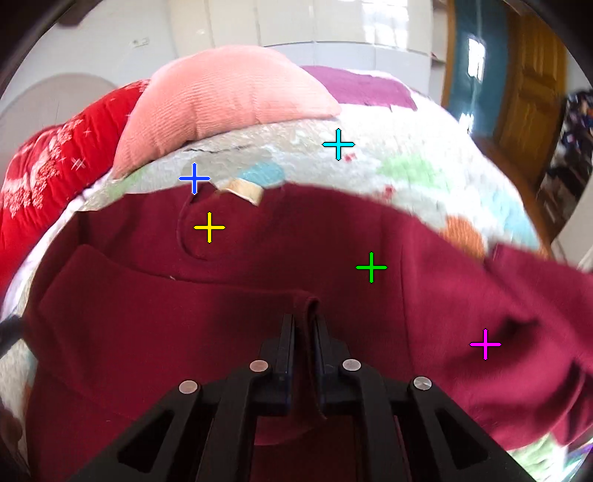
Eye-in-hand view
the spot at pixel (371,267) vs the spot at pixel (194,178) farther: the spot at pixel (194,178)
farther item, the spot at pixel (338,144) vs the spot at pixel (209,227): the spot at pixel (338,144)
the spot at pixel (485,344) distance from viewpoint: 3.9 inches
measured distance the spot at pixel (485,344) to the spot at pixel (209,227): 8.7 inches
